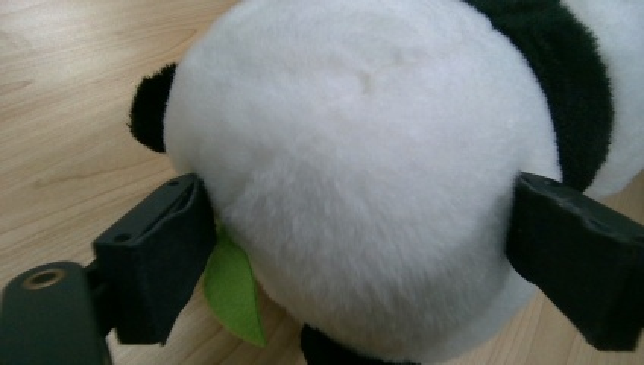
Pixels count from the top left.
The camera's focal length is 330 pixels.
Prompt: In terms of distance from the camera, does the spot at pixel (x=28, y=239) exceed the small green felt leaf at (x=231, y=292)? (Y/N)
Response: Y

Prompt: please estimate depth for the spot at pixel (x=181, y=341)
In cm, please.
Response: 12.8

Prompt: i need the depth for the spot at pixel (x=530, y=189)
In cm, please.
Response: 7.8

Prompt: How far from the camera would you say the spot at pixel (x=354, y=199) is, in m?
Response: 0.082

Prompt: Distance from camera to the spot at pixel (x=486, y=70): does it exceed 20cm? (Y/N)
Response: N

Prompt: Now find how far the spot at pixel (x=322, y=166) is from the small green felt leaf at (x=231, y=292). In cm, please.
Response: 4.7

